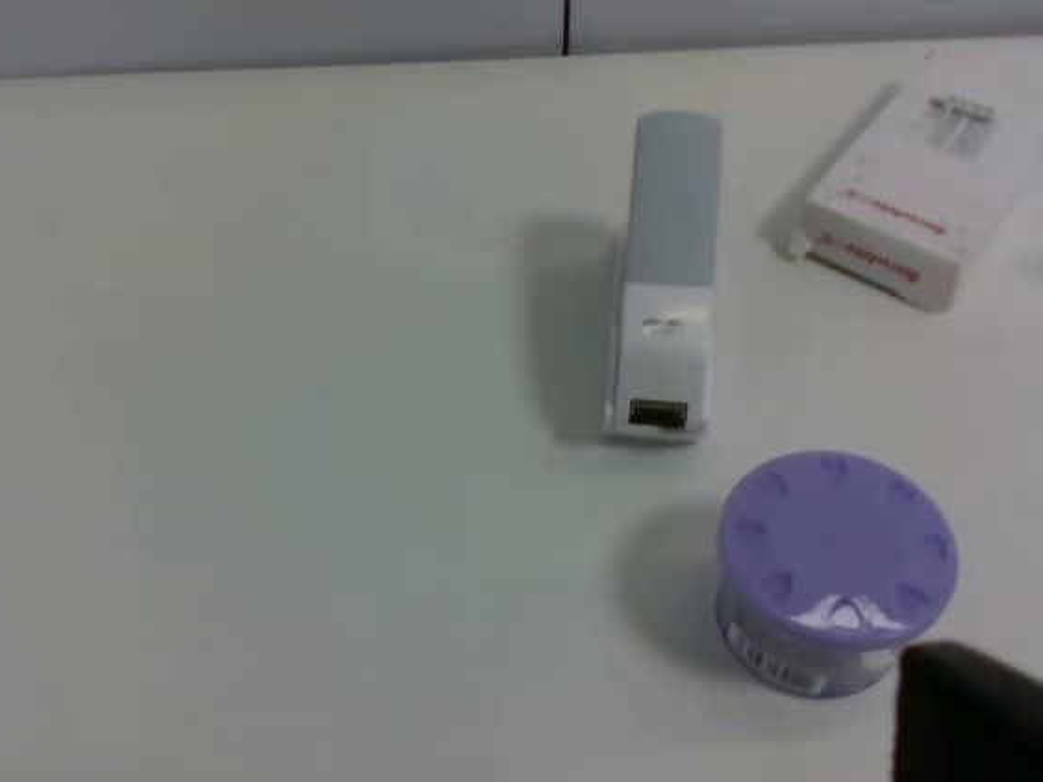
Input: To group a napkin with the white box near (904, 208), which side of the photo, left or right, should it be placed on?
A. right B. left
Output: A
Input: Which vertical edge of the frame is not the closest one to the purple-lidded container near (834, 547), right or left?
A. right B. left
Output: B
